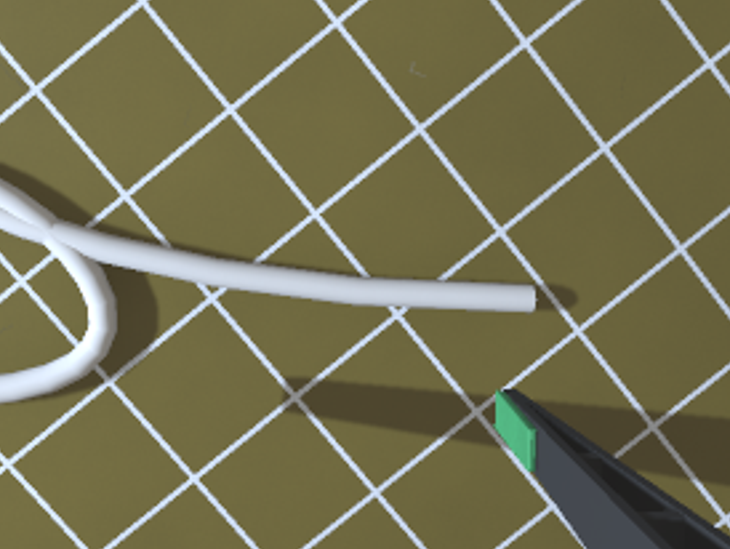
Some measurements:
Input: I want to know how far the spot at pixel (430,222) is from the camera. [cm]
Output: about 18.2 centimeters
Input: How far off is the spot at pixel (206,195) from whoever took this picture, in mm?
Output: about 171 millimeters
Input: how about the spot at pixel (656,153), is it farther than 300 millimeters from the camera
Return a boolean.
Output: false
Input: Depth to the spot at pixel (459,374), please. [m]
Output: about 0.190 meters
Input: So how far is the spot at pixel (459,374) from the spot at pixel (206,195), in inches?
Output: about 2.7 inches
